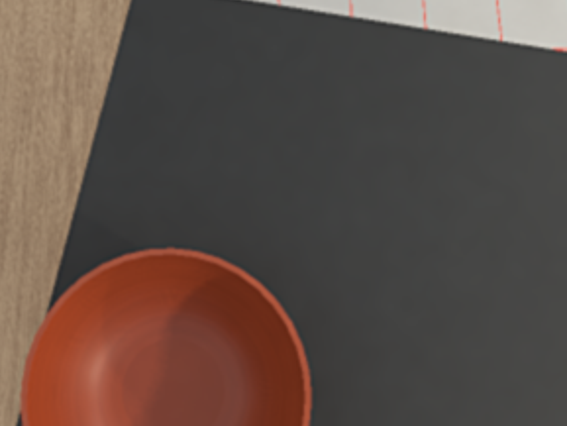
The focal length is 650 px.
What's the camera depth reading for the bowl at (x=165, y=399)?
approximately 35.9 cm
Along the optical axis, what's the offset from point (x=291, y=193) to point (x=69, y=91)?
approximately 100.5 cm
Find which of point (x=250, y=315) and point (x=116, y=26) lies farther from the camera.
point (x=116, y=26)
